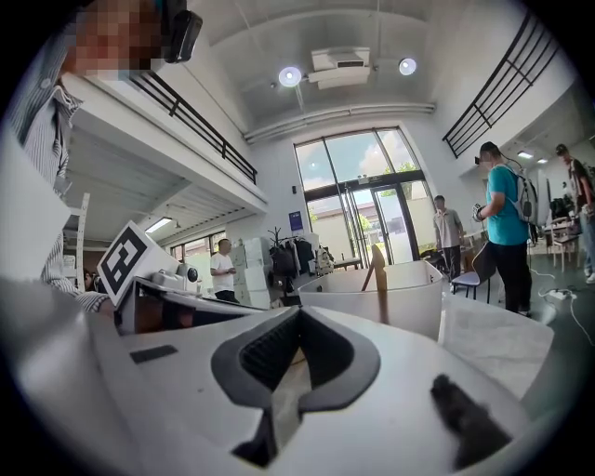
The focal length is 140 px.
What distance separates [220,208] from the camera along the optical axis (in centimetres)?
338.1

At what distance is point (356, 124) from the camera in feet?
10.99

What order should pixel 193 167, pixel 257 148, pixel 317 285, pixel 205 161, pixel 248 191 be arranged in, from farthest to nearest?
pixel 257 148, pixel 248 191, pixel 205 161, pixel 193 167, pixel 317 285

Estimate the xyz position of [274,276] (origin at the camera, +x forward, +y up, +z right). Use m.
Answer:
(2.689, -0.774, -0.521)

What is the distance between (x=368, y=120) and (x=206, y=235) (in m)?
6.41

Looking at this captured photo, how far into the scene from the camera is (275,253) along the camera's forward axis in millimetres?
2636

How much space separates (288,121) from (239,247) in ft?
12.13

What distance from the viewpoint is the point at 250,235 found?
365.0 cm

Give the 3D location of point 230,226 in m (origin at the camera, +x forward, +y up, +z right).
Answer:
(3.835, 0.324, -2.074)

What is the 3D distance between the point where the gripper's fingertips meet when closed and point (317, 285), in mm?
383

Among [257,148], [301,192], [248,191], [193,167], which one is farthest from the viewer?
[257,148]

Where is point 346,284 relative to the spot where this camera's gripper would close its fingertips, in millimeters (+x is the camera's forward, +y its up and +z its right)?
(402, -129, 180)

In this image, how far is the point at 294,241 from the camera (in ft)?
10.38

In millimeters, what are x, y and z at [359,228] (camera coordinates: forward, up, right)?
(2807, 193, 1218)

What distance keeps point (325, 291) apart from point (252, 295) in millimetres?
2903

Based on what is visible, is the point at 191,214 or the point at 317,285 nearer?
the point at 317,285

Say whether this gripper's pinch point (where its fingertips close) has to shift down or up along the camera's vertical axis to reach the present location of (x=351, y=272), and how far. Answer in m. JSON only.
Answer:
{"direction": "down", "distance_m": 0.084}

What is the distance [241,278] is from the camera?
3.08m

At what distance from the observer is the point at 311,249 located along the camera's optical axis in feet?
10.06

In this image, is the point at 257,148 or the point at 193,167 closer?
the point at 193,167

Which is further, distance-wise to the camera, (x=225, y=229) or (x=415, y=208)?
(x=225, y=229)

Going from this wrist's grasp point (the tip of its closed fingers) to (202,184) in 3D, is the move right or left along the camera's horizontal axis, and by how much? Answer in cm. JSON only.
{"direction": "left", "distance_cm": 148.3}

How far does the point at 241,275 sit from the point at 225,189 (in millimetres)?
1972

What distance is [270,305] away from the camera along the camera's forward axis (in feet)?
8.93

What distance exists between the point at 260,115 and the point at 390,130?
170.82 inches

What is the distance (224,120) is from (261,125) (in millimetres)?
1496

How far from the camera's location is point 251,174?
11.739 ft
